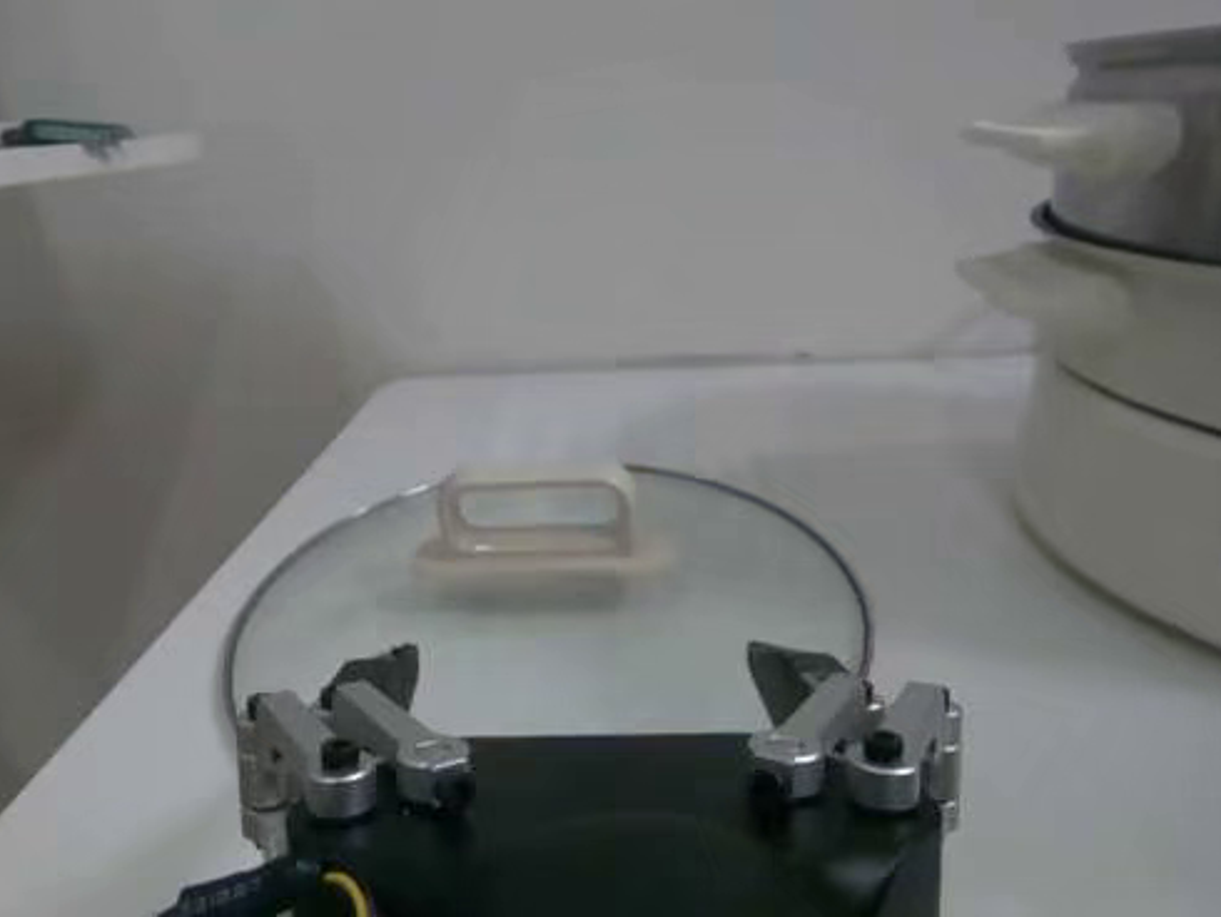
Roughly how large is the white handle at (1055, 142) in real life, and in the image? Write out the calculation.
True span ≈ 7.3 cm
Edge pixels: (970, 142), (1179, 142)
Span in pixels = 1179 − 970 = 209 px
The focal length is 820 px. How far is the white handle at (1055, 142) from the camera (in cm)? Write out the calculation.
Depth = focal length × true span / span in pixels = 820 × 7.3 / 209 = 28.6 cm
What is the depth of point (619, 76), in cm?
60.2
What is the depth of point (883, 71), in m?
0.582
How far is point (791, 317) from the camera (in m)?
0.660
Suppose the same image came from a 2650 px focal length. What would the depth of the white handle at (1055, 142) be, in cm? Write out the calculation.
Depth = focal length × true span / span in pixels = 2650 × 7.3 / 209 = 92.6 cm
